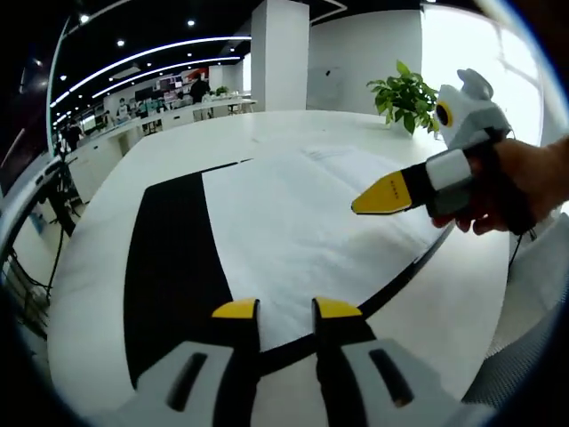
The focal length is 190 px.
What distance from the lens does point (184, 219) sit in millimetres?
205

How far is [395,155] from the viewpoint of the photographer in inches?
16.71

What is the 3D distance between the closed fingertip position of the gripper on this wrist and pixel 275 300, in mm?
19

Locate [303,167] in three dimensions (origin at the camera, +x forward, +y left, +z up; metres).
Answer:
(0.297, -0.027, 0.074)

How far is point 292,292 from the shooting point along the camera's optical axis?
0.135 metres

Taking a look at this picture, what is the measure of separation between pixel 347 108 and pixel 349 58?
96.7 centimetres

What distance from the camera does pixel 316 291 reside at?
135 millimetres

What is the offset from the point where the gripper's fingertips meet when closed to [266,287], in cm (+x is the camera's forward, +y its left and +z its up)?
(2.2, 1.9, 0.0)

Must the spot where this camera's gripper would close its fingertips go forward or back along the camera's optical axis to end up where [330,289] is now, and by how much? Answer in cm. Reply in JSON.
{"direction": "forward", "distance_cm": 2.0}

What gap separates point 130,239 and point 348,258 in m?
0.252

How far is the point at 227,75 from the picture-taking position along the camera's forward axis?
16.705 ft

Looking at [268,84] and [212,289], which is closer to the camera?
[212,289]

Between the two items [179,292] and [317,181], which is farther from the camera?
[317,181]

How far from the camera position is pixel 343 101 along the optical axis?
2.658 m

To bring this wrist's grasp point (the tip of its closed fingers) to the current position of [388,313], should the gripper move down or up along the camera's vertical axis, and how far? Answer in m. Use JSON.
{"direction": "down", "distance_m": 0.022}

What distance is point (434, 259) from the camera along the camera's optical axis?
0.516ft

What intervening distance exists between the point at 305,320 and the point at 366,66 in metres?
3.257

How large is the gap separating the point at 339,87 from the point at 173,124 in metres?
2.640

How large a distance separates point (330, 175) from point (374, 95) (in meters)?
2.818

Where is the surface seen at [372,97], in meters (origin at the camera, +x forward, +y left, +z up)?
(2.205, -1.284, 1.740)

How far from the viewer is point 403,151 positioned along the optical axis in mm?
466

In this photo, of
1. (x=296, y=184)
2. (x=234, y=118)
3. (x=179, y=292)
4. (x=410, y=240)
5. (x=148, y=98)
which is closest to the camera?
(x=179, y=292)

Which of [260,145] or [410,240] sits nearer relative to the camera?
[410,240]

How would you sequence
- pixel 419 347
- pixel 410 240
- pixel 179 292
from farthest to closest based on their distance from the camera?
1. pixel 410 240
2. pixel 179 292
3. pixel 419 347

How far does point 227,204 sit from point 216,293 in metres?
0.121

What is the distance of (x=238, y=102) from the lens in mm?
2082

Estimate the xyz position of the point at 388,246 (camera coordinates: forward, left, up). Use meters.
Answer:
(0.164, -0.100, -0.033)
